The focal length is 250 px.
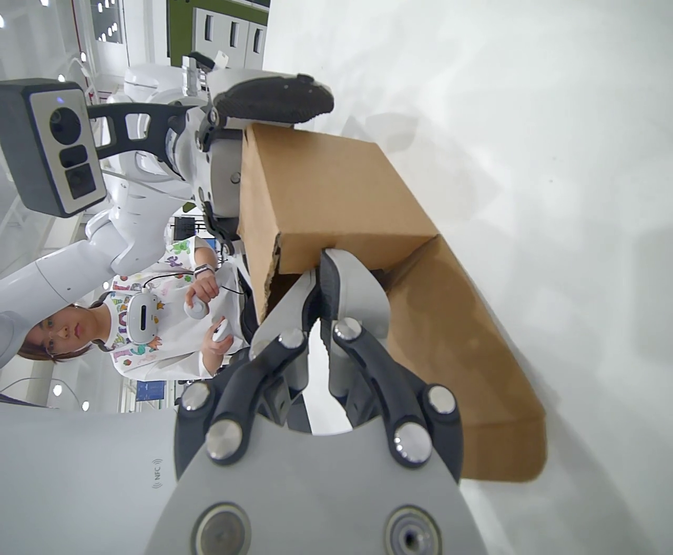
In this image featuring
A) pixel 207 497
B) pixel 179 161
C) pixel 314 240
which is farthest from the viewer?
pixel 179 161

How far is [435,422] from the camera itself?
0.061m

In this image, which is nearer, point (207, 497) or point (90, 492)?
point (207, 497)

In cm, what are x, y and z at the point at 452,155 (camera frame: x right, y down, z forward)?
(5.4, -4.6, 11.1)

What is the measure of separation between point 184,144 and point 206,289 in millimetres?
619

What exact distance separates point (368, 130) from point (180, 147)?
140 millimetres

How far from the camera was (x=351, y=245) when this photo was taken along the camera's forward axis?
0.113 meters

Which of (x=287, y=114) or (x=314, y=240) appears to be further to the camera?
(x=287, y=114)

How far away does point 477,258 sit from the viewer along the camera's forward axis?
104 mm

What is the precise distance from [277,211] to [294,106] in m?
0.060

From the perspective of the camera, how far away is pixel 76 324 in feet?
2.117

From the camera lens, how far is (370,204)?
12.1 centimetres

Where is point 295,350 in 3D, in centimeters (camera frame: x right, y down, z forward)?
(-1.3, 3.0, 8.1)

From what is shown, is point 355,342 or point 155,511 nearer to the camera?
point 355,342

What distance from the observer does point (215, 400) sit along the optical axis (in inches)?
2.63

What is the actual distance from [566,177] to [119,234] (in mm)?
553

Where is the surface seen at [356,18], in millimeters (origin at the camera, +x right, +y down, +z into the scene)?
(16, -169, 168)

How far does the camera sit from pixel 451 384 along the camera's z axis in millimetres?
114

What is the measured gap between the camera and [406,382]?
6.9 cm

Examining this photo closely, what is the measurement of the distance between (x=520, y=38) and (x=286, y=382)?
0.469 ft

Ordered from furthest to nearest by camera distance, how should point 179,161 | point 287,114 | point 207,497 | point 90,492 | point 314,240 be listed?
1. point 90,492
2. point 179,161
3. point 287,114
4. point 314,240
5. point 207,497

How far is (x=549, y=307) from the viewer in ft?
0.263

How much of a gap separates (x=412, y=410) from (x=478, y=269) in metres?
0.067
